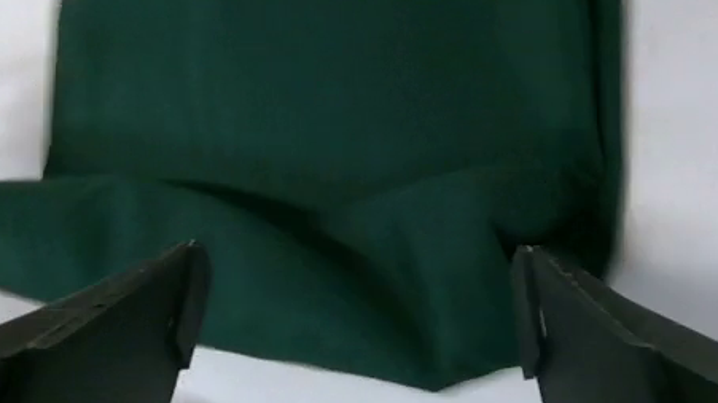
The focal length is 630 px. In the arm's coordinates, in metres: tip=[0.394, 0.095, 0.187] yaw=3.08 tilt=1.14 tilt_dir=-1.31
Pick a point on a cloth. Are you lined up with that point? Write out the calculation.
Cloth: at (338, 75)
Where the gripper would land if it went straight down: (579, 272)
Offset right in the image ≈ -0.132 m
Offset up in the image ≈ 0.114 m
Image right, in the arm's axes = (cos(yaw), sin(yaw)) = (cos(3.08), sin(3.08)) = (-0.998, 0.062)
Image up, in the arm's axes = (-sin(yaw), cos(yaw)) = (-0.062, -0.998)
Move = offset right · image right + offset up · image up = -0.132 · (-0.998, 0.062) + 0.114 · (-0.062, -0.998) = (0.125, -0.122) m
Target = tip + move = (0.394, 0.095) + (0.125, -0.122) = (0.519, -0.027) m
Length of the move = √(0.125² + (-0.122)²) = 0.175 m
Lined up (within 0.02 m)? 0.175 ≥ 0.02, so no
